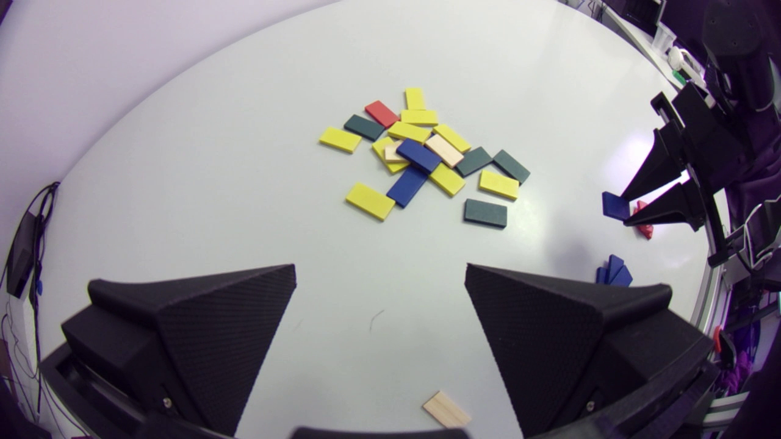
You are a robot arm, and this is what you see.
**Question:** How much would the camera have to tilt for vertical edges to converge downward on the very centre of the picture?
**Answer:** 24 deg.

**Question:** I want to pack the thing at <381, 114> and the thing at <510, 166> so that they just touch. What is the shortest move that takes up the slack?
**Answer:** 11 cm.

